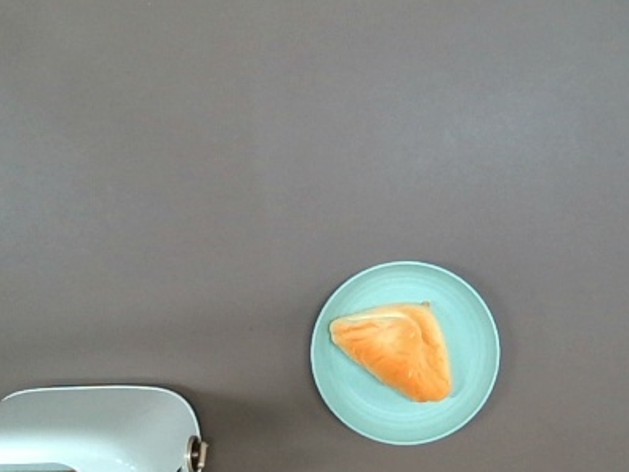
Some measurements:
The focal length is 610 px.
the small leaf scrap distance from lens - No small leaf scrap in this image
pixel of the round pale green plate - (469,314)
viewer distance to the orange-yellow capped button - Not in view
